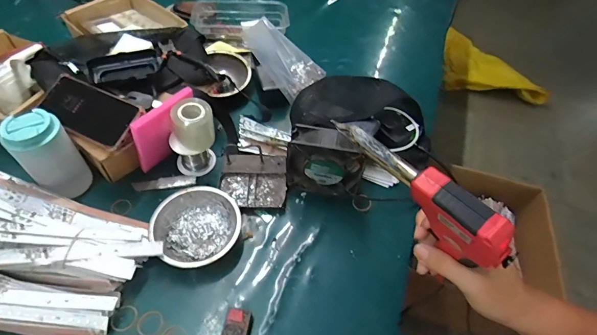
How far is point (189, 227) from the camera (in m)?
0.51
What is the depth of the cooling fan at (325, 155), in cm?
55.4
